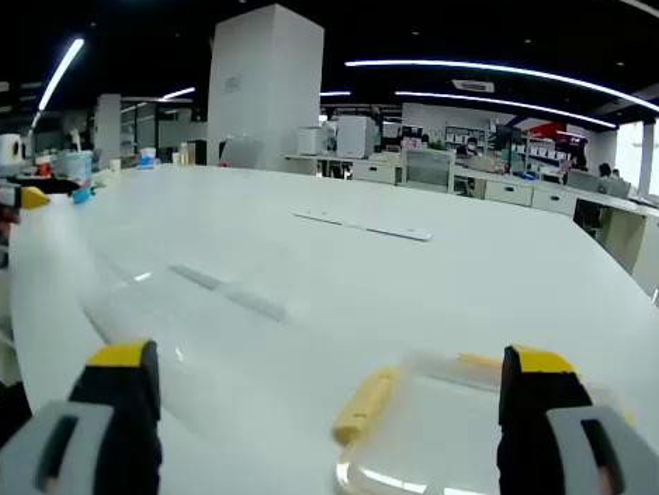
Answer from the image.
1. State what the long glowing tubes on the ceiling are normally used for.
Lighting the room
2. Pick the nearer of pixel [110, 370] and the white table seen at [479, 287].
pixel [110, 370]
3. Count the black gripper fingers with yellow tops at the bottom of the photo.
There are two.
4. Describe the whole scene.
A large white surface fills most of the view, with clear plastic items near the front, one of them with yellow parts. Behind it is an open office or lab with white desks, cabinets, shelves and a few people. The ceiling is dark with long strips of bright light.
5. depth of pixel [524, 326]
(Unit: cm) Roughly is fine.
26
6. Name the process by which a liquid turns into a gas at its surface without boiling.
Evaporation
